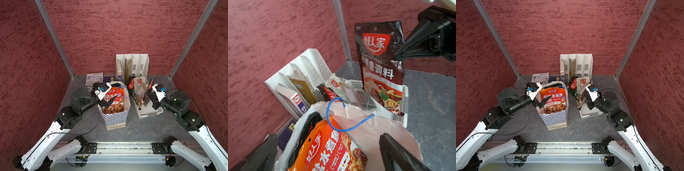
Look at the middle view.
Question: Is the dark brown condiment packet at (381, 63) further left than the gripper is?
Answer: No

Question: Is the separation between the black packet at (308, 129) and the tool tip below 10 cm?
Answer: No

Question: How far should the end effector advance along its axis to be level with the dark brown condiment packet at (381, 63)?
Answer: 18.8 cm.

